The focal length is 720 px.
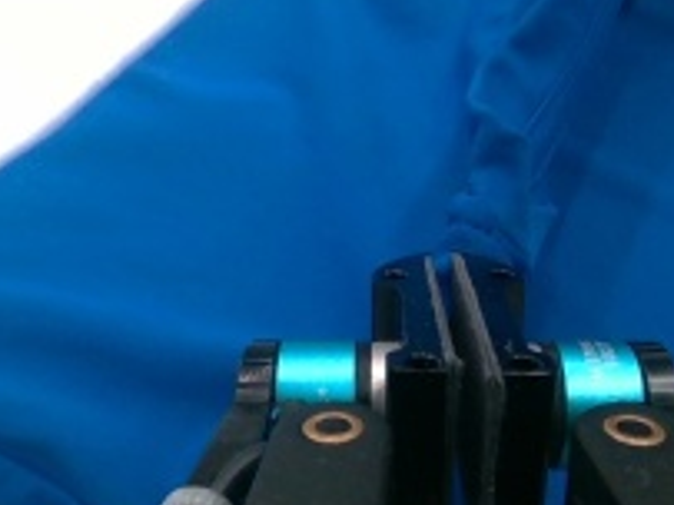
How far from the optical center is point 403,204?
0.186 m

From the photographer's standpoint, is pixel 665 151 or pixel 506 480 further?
pixel 665 151

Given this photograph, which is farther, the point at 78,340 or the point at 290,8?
the point at 290,8

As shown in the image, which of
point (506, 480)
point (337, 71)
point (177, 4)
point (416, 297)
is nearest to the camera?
point (506, 480)

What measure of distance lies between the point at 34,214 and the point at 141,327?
0.146 feet

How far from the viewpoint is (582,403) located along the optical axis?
0.085m

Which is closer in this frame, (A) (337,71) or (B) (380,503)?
(B) (380,503)

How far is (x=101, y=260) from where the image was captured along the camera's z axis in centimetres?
17.9

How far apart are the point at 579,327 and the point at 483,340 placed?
0.077 m

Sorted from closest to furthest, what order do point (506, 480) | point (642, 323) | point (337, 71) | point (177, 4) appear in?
point (506, 480), point (642, 323), point (337, 71), point (177, 4)

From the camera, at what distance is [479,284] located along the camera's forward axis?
10.7 cm

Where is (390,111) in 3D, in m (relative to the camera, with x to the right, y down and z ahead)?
(0.015, -0.038, 0.202)

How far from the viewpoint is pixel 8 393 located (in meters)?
0.161

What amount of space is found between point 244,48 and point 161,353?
0.100 meters

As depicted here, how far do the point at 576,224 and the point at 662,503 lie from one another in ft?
0.386

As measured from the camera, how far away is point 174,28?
0.748 feet

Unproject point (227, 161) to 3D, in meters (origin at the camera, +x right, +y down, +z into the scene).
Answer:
(-0.028, -0.024, 0.194)

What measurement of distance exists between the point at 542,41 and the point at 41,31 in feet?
0.527

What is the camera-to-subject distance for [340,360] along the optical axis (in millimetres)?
91

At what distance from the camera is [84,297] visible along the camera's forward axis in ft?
0.567

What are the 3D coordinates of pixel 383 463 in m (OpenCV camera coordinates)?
(0.005, 0.021, 0.069)

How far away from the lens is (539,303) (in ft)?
0.528

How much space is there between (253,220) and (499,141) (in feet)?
0.222
